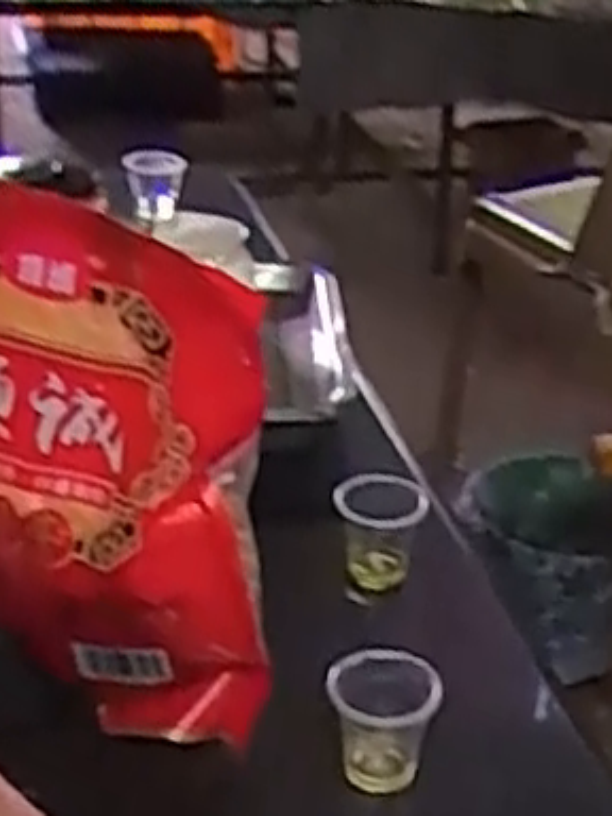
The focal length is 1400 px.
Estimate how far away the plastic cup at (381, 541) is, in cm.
83.7
